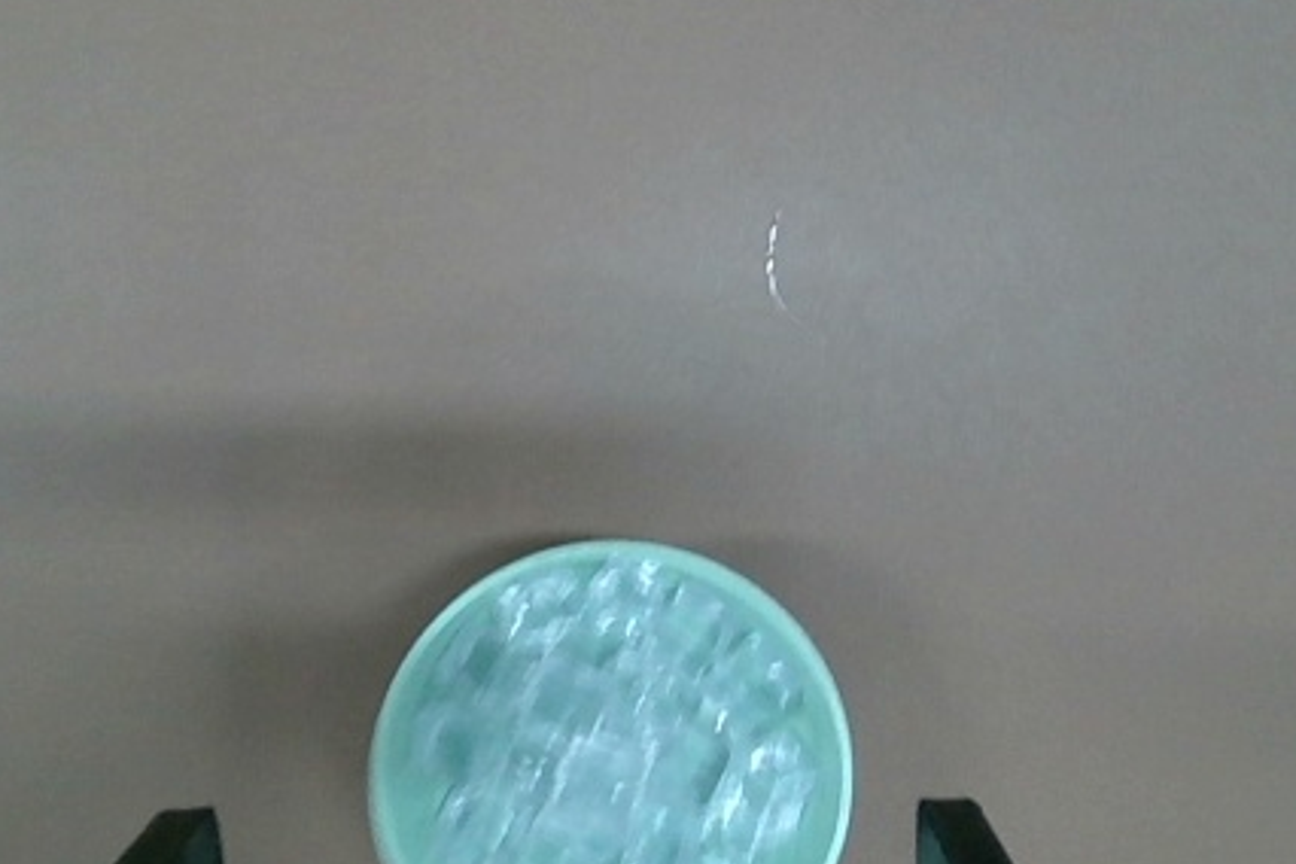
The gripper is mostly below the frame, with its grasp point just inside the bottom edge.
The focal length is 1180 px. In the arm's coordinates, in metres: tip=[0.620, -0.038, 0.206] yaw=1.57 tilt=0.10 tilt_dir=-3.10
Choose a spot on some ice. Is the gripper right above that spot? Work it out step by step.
Ice: pixel (619, 759)
Going straight down, the gripper lands at: (609, 591)
Gap right in the picture ≈ 0.001 m
Gap up in the picture ≈ -0.051 m
Picture right, in the arm's axes = (cos(yaw), sin(yaw)) = (cos(1.57), sin(1.57)) = (0.001, 1.000)
Picture up, in the arm's axes = (-sin(yaw), cos(yaw)) = (-1.000, 0.001)
Move = gap right × picture right + gap up × picture up = 0.001 × (0.001, 1.000) + (-0.051) × (-1.000, 0.001) = (0.051, 0.001) m
Target = tip + move = (0.620, -0.038) + (0.051, 0.001) = (0.671, -0.037) m
Distance to move = √(0.051² + 0.001²) = 0.051 m
Lined up (within 0.02 m)? 0.051 ≥ 0.02, so no
